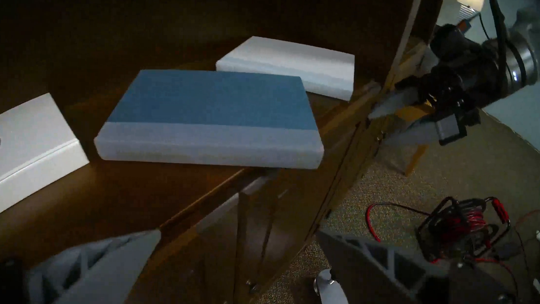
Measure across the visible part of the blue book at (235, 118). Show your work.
True size: about 24.3 cm
Opposite edges: (111, 113), (315, 122)
Size in pixels = sqrt((315 - 111)^2 + (122 - 113)^2) = 204 px
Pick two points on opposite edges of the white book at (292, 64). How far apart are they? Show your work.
True size: about 23.6 cm
Opposite edges: (231, 51), (353, 78)
Size in pixels = sqrt((353 - 231)^2 + (78 - 51)^2) = 125 px
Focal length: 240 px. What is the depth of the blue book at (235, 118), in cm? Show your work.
Depth = focal length * true size / size in pixels = 240 * 24.3 / 204 = 28.6 cm
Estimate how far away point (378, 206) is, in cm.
117.4
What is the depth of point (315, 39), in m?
0.53
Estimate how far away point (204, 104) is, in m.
0.29
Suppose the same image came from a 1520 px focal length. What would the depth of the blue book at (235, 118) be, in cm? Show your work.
Depth = focal length * true size / size in pixels = 1520 * 24.3 / 204 = 181.1 cm
